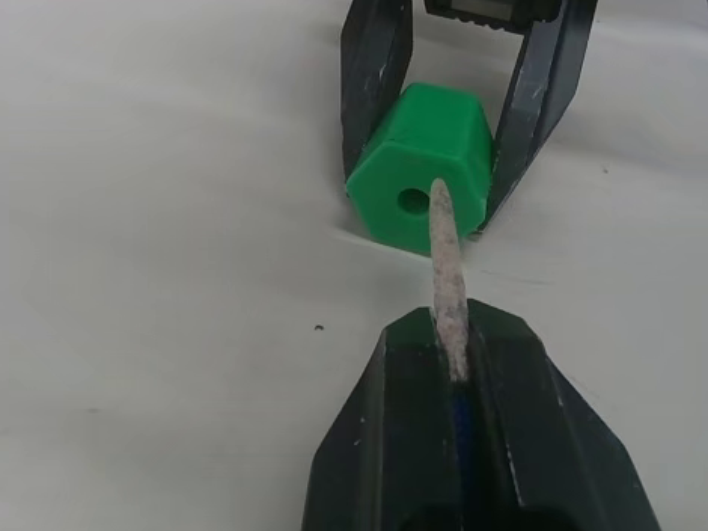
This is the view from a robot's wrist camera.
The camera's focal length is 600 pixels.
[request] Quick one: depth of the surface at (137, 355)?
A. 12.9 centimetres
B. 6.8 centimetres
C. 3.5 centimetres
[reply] A.
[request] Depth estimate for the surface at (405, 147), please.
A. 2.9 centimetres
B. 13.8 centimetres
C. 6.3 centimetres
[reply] B.
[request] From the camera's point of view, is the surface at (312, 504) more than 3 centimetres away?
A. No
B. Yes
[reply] B.
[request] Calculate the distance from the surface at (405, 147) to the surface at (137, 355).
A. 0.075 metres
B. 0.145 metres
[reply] A.
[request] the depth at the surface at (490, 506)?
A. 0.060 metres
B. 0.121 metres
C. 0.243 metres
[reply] A.
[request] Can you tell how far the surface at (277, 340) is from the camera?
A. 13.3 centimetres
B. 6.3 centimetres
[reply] A.
